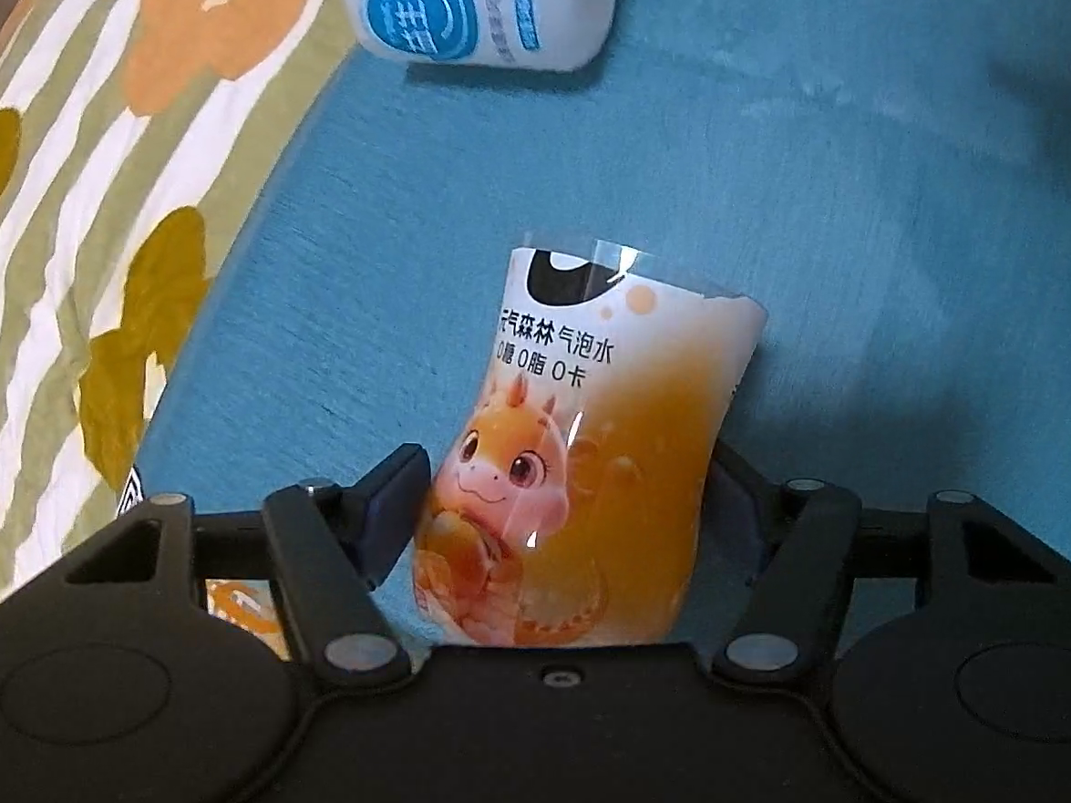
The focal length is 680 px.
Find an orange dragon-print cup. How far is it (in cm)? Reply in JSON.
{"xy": [558, 528], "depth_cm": 11.2}
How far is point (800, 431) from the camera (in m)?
0.177
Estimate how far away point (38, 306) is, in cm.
53.6
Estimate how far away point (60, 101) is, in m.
0.600
